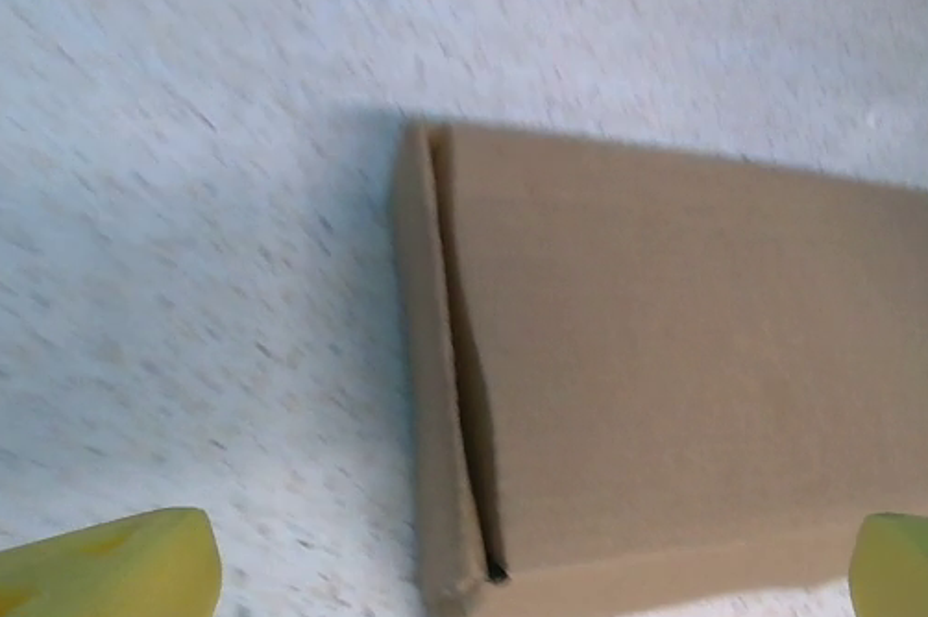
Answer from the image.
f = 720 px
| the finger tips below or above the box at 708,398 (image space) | below |
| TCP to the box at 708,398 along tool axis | 14 centimeters |
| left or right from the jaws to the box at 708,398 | right |
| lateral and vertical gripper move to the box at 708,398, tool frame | right: 6 centimeters and down: 8 centimeters |
